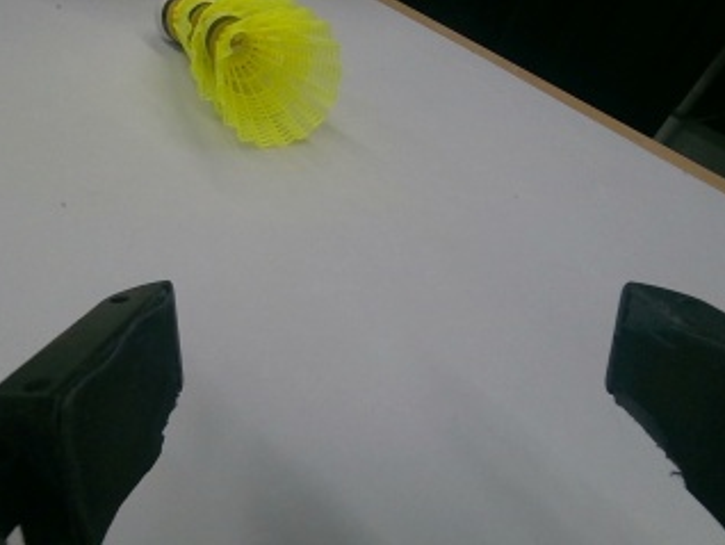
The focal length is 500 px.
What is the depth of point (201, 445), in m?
0.13
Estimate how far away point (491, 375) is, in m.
0.17
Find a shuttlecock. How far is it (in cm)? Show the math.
Pixel: (258, 44)
Endpoints: (192, 71), (340, 71)
Size in the image = 340 − 192 = 148 px
Real size ≈ 7.1 cm
Depth = focal length × real size ÷ size in the image = 500 × 7.1 ÷ 148 = 24.0 cm
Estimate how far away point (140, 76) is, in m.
0.26
